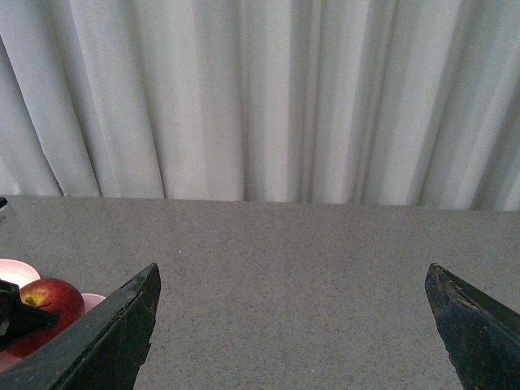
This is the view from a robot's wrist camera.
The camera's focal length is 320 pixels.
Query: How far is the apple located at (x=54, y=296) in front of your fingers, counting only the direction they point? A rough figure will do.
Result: 16 cm.
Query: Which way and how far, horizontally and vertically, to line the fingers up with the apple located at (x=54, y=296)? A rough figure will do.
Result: Left 22 cm and down 18 cm.
